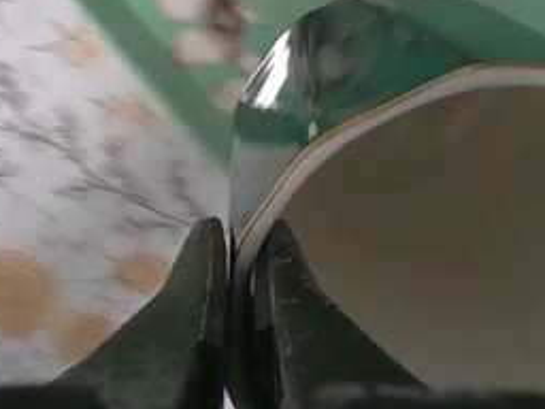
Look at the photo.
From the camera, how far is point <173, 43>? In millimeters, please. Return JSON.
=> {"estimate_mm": 292}
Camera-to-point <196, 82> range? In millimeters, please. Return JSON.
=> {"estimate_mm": 299}
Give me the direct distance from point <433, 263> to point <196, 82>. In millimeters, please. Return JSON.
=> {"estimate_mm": 137}
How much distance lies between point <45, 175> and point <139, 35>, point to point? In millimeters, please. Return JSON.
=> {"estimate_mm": 67}
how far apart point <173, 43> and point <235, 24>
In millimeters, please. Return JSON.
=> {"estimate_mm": 23}
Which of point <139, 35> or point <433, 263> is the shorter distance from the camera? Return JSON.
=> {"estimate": "point <433, 263>"}
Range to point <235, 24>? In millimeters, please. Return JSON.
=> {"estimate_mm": 291}
